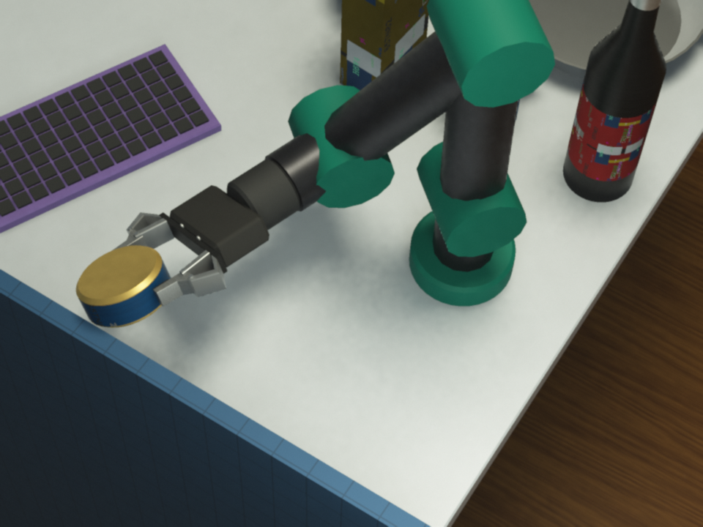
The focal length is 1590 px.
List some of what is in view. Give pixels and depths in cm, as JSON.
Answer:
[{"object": "keyboard", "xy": [97, 133], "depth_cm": 170.8}]

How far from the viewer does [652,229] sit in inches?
107.24

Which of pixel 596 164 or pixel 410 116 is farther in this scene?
pixel 596 164

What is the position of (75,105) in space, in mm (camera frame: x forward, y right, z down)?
(1724, -299, -172)

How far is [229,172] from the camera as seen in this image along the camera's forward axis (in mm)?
1703

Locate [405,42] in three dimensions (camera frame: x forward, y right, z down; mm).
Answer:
(1713, 58, -238)

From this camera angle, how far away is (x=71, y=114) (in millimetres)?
1717

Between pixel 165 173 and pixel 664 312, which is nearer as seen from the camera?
pixel 165 173

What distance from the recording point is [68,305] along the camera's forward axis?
1.614 m

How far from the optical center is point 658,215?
2.739m

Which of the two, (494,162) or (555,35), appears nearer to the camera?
(494,162)

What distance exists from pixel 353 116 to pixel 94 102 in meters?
0.381

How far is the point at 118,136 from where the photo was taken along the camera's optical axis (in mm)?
1707

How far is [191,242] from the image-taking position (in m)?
1.493

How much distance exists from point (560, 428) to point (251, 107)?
39.05 inches

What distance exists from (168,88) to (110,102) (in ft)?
0.210

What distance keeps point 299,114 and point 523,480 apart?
1.094 meters

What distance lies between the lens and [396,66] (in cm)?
141.4
